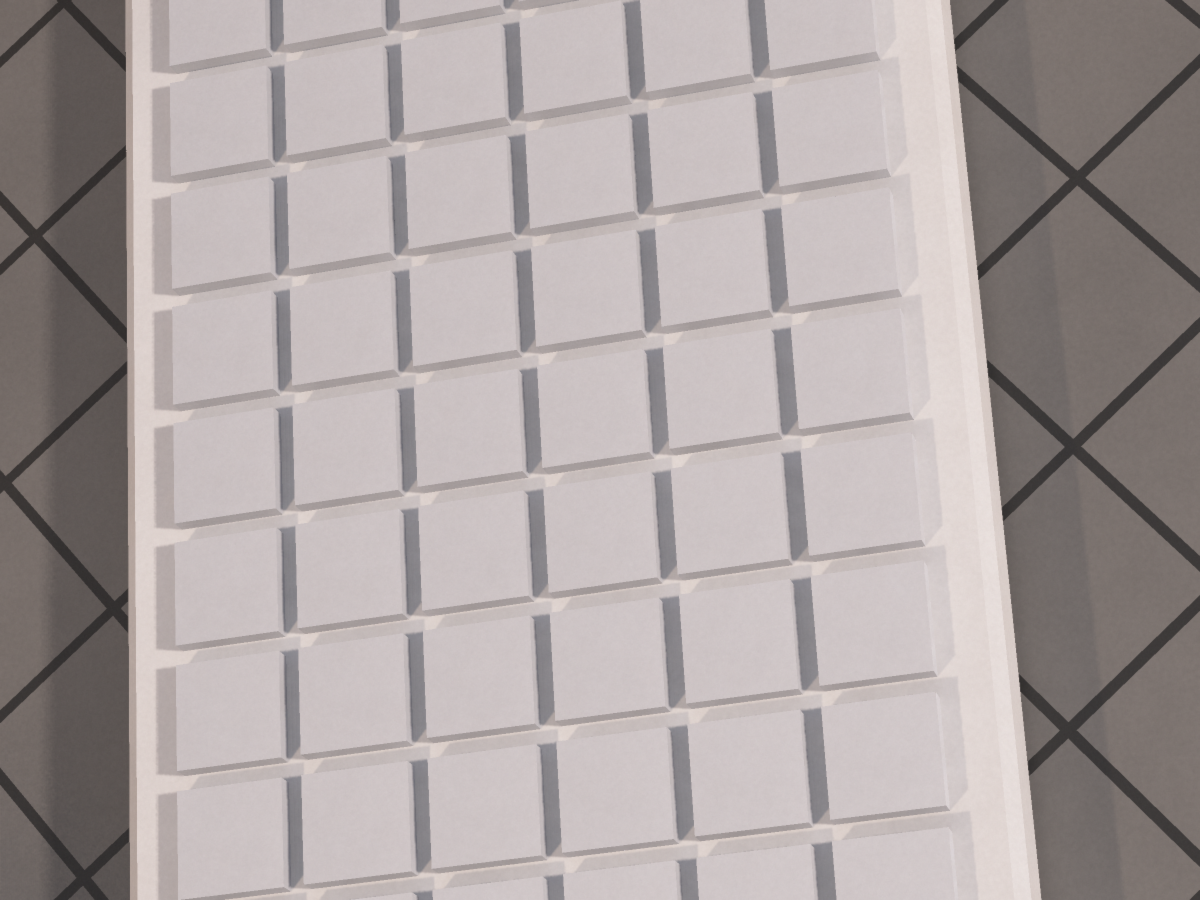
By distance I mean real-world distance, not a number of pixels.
[INFO] the spot at pixel [398, 51] / the spot at pixel [12, 253] distance: 7.4 centimeters
[INFO] the spot at pixel [342, 748] to the spot at pixel [1109, 480] straight line: 11.6 centimeters
[INFO] the spot at pixel [680, 437] distance from lens: 49.1 centimeters
